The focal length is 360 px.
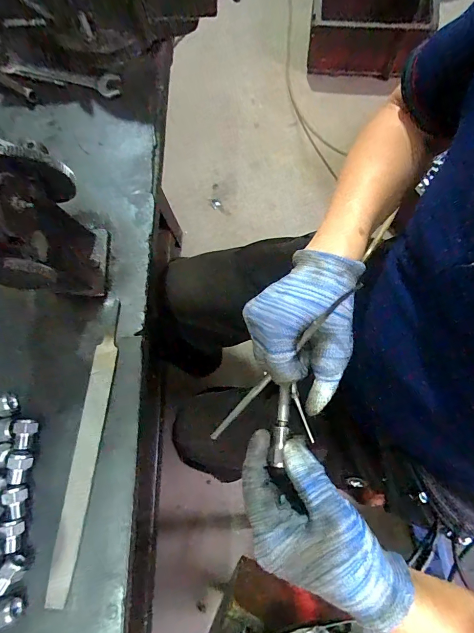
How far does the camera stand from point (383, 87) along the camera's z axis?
116.0cm

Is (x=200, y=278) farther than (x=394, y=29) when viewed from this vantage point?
No

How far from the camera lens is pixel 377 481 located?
47.9 centimetres

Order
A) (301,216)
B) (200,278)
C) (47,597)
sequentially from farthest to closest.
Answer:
(301,216) > (200,278) > (47,597)

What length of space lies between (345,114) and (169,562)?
135.4 centimetres

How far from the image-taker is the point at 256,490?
248 mm

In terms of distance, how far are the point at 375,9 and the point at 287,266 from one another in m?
1.22

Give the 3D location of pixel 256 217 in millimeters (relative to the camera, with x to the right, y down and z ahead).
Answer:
(59, -301, 1106)

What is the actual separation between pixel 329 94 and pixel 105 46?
90.9 cm

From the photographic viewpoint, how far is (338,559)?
0.713 ft

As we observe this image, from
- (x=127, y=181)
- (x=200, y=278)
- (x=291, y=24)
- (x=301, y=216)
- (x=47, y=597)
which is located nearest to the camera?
(x=47, y=597)

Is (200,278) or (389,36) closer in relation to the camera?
(200,278)

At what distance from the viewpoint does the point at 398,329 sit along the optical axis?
322mm

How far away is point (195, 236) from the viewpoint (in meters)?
1.07

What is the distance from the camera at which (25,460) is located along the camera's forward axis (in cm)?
36.4

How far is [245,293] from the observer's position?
1.807 ft

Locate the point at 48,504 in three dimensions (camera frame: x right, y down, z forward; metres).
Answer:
(-0.190, 0.189, 0.367)

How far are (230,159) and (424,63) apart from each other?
905 millimetres

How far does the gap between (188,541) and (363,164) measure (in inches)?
35.83

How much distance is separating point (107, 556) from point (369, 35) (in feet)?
4.76

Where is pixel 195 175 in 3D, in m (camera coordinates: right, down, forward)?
(-0.124, -0.427, 1.108)

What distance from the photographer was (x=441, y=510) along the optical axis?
42.2cm

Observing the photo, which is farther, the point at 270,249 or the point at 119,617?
the point at 270,249
